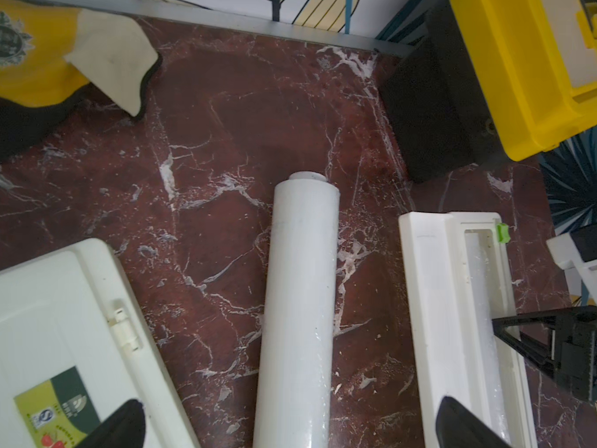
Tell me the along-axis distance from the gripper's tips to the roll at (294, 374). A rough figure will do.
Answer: 11 cm
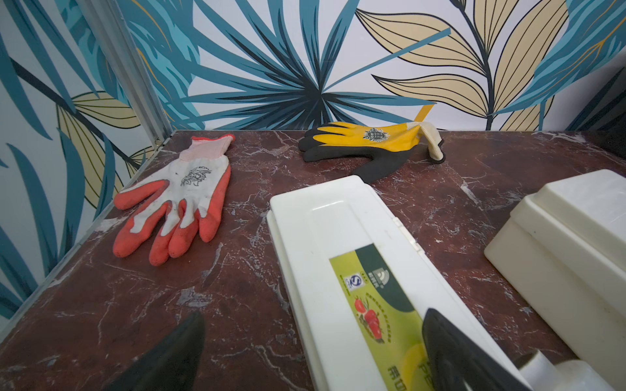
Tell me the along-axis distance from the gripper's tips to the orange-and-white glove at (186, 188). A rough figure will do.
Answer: 19 cm
